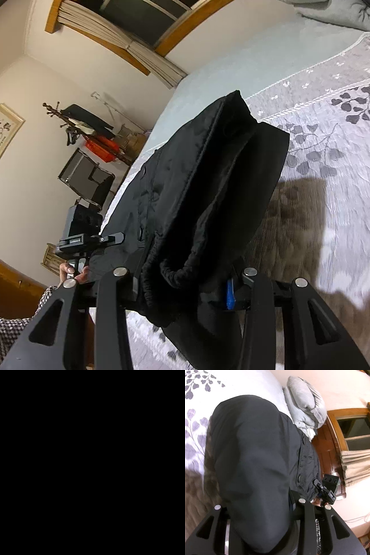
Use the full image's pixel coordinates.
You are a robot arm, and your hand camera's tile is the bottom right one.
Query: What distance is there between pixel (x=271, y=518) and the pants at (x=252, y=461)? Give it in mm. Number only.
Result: 51
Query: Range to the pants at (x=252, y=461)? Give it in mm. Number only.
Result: 73
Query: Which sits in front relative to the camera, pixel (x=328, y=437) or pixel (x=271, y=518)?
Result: pixel (x=271, y=518)
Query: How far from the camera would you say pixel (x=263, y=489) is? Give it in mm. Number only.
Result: 68
